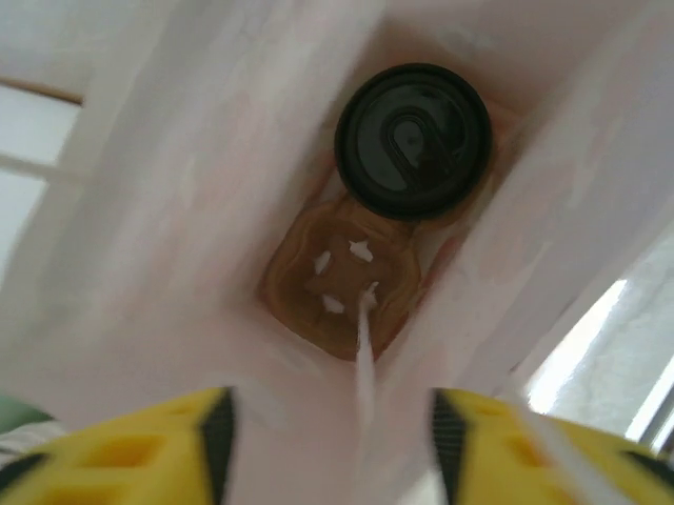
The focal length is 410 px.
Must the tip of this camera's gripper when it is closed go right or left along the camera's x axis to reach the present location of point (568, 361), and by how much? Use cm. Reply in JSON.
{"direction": "right", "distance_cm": 19.1}

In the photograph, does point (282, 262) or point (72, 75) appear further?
point (72, 75)

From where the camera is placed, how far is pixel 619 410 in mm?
325

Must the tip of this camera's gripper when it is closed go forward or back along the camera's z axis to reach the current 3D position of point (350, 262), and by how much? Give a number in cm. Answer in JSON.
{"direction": "forward", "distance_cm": 23.5}

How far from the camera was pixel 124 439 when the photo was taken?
0.071 meters

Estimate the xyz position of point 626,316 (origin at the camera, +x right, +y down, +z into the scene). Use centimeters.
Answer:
(23.5, 5.0, 32.6)

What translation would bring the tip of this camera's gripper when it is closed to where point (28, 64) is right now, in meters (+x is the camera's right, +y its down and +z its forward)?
(-0.305, -0.226, 0.319)

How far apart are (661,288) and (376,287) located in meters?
0.225

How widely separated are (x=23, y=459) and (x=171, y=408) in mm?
23

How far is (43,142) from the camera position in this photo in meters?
0.359

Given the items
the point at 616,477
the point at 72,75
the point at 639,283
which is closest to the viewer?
the point at 616,477

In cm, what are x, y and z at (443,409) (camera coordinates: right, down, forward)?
(2.4, 3.3, 8.6)

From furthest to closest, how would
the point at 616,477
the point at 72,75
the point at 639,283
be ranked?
the point at 72,75
the point at 639,283
the point at 616,477

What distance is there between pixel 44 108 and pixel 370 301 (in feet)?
1.074

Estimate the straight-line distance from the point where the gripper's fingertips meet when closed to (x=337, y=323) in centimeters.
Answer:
23.6

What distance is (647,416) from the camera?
0.321 metres

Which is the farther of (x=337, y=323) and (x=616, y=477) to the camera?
(x=337, y=323)

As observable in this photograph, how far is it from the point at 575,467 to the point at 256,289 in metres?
0.281

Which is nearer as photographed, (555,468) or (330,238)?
(555,468)

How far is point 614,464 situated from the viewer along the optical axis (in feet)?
0.198

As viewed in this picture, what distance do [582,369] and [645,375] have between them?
0.046 meters

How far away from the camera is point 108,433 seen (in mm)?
70

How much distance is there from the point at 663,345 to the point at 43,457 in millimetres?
402

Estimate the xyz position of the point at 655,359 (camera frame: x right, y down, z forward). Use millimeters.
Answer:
(255, 83, 322)

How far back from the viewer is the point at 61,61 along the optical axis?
0.407 metres

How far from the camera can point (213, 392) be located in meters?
0.085

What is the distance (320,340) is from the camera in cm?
32.0
